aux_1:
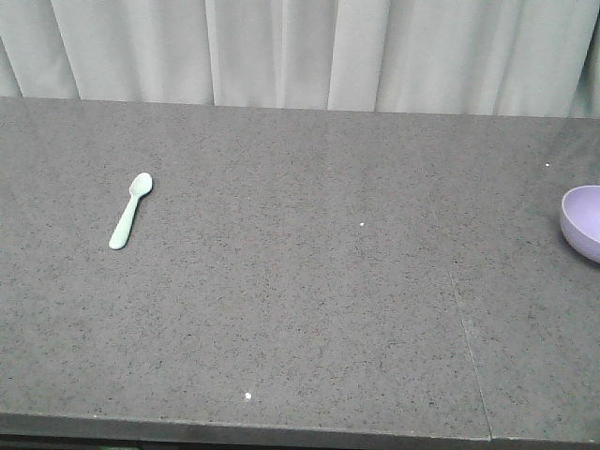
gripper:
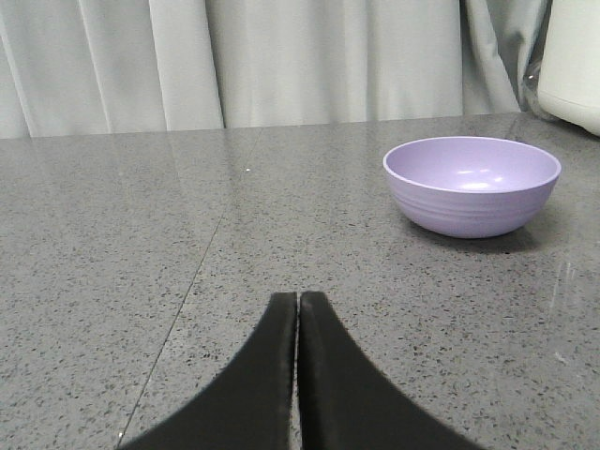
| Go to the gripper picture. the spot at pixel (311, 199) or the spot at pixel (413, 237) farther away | The spot at pixel (311, 199). |
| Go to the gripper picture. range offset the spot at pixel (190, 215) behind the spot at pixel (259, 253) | 7 centimeters. |
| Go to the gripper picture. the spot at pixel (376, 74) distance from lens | 72 centimeters. |
